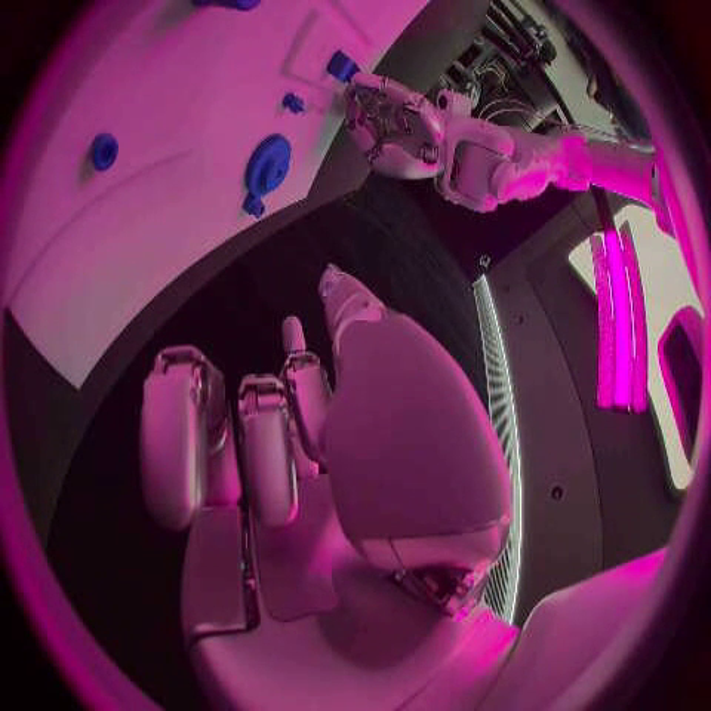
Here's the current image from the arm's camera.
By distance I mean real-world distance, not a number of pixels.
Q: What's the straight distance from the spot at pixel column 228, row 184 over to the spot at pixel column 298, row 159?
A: 11.8 cm
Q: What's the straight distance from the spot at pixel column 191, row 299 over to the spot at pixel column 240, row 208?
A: 11.6 cm
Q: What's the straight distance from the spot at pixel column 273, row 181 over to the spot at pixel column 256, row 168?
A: 2.6 cm
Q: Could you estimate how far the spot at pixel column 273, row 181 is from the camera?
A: 17.6 cm
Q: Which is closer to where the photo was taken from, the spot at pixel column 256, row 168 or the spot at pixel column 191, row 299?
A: The spot at pixel column 256, row 168
